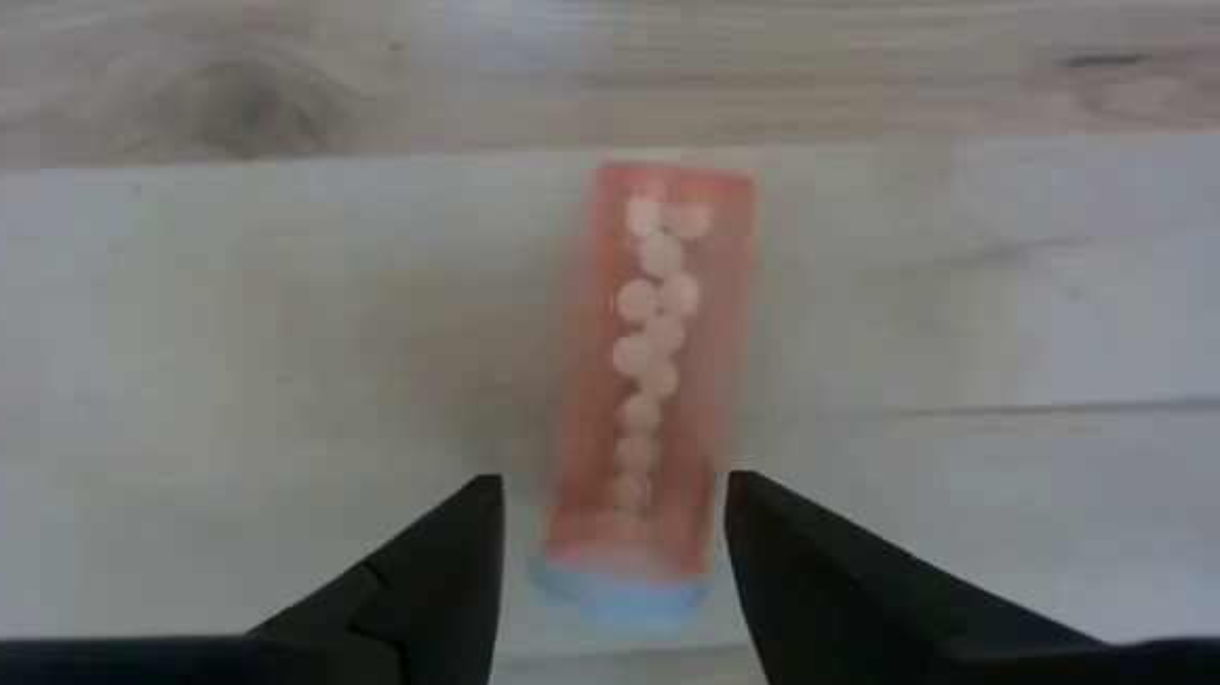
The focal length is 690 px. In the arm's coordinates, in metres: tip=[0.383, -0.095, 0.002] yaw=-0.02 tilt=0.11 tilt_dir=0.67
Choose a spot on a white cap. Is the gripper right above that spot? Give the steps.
White cap: pixel (614, 591)
Spot straight below the gripper: (611, 494)
Gap right in the picture ≈ 0.000 m
Gap up in the picture ≈ -0.019 m
Picture right, in the arm's axes = (cos(yaw), sin(yaw)) = (cos(-0.02), sin(-0.02)) = (1.000, -0.020)
Picture up, in the arm's axes = (-sin(yaw), cos(yaw)) = (0.020, 1.000)
Move = gap right * picture right + gap up * picture up = 0.000 * (1.000, -0.020) + (-0.019) * (0.020, 1.000) = (0.000, -0.019) m
Target = tip + move = (0.383, -0.095) + (0.000, -0.019) = (0.383, -0.114) m
Length of the move = sqrt(0.000^2 + (-0.019)^2) = 0.019 m
Lined up (within 0.02 m)? 0.019 < 0.02, so yes
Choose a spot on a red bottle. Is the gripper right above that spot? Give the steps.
Red bottle: pixel (639, 380)
Spot straight below the gripper: (611, 494)
Gap right in the picture ≈ 0.004 m
Gap up in the picture ≈ 0.019 m
Picture right, in the arm's axes = (cos(yaw), sin(yaw)) = (cos(-0.02), sin(-0.02)) = (1.000, -0.020)
Picture up, in the arm's axes = (-sin(yaw), cos(yaw)) = (0.020, 1.000)
Move = gap right * picture right + gap up * picture up = 0.004 * (1.000, -0.020) + 0.019 * (0.020, 1.000) = (0.004, 0.019) m
Target = tip + move = (0.383, -0.095) + (0.004, 0.019) = (0.387, -0.076) m
Length of the move = sqrt(0.004^2 + 0.019^2) = 0.019 m
Lined up (within 0.02 m)? 0.019 < 0.02, so yes
